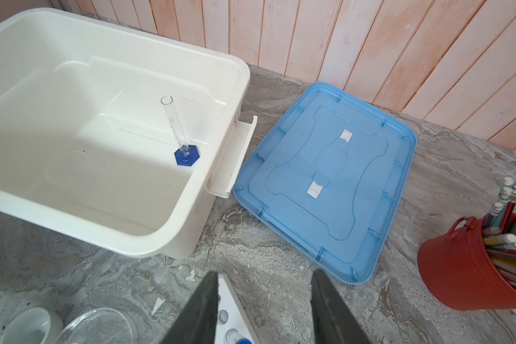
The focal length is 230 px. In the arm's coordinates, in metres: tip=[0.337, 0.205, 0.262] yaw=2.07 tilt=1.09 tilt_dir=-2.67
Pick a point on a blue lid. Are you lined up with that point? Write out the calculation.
Blue lid: pixel (319, 182)
Spot straight below the gripper: (249, 313)
Offset right in the picture: about 0.116 m
Offset up in the picture: about 0.178 m
Picture right, in the arm's axes = (cos(yaw), sin(yaw)) = (cos(2.07), sin(2.07)) = (-0.479, 0.878)
Picture up, in the arm's axes = (-sin(yaw), cos(yaw)) = (-0.878, -0.479)
Move = offset right * picture right + offset up * picture up = 0.116 * (-0.479, 0.878) + 0.178 * (-0.878, -0.479) = (-0.212, 0.017) m
New position = tip + move = (0.337, 0.205) + (-0.212, 0.017) = (0.125, 0.222) m
Length of the move = sqrt((-0.212)^2 + 0.017^2) = 0.213 m
Lined up (within 0.02 m)? 0.213 >= 0.02, so no
